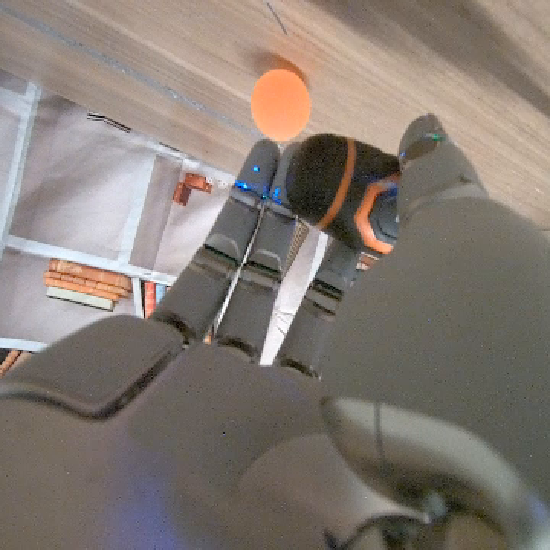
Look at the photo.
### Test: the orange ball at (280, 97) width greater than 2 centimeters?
yes

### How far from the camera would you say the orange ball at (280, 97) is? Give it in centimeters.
23 centimeters.

